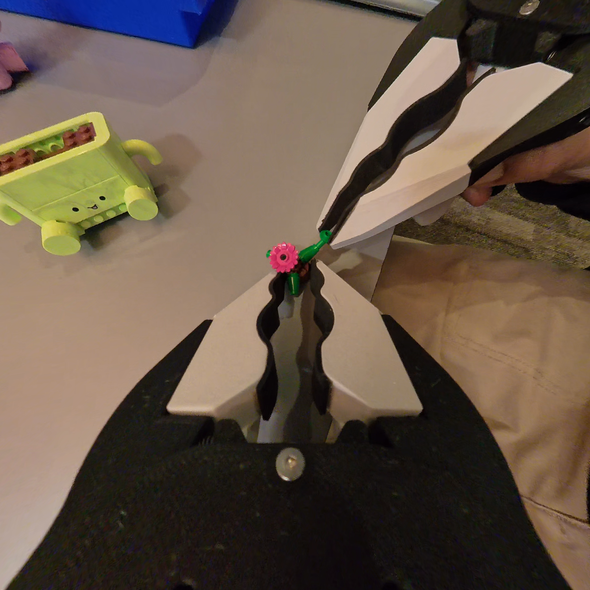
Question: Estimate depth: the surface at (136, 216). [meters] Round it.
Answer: 0.15

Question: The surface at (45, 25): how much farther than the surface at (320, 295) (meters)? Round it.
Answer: 0.10

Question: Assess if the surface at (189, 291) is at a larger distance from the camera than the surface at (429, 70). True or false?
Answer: True

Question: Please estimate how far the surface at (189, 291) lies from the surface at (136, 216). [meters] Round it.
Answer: 0.05

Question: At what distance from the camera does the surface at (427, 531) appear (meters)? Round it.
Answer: 0.04

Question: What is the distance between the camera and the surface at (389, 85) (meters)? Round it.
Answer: 0.12

